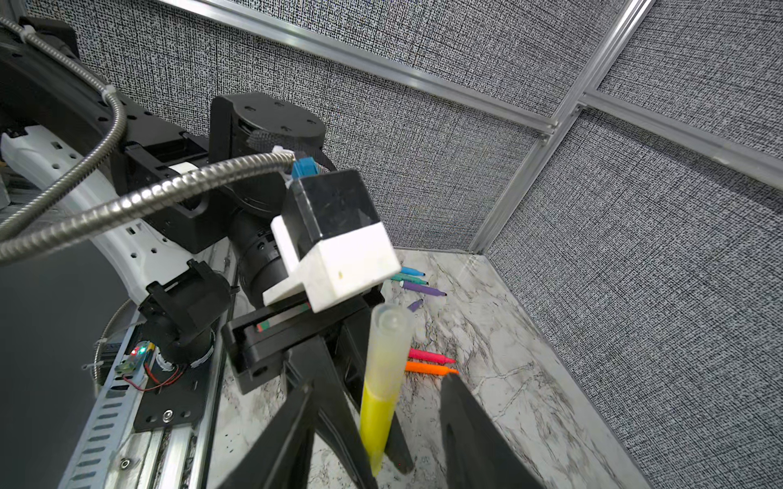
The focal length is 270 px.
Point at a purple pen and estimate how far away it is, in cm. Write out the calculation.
Pixel: (409, 286)
Opposite edges: (401, 284), (446, 295)
Apparent span = √((446 − 401)² + (295 − 284)²) = 46 px
True span ≈ 11.8 cm
Distance = focal length × true span / apparent span = 270 × 11.8 / 46 = 69.3 cm
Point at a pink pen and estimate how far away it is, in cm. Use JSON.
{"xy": [420, 355], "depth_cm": 52.1}
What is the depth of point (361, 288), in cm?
10.2
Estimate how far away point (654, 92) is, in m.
0.567
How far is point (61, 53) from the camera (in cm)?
22.4
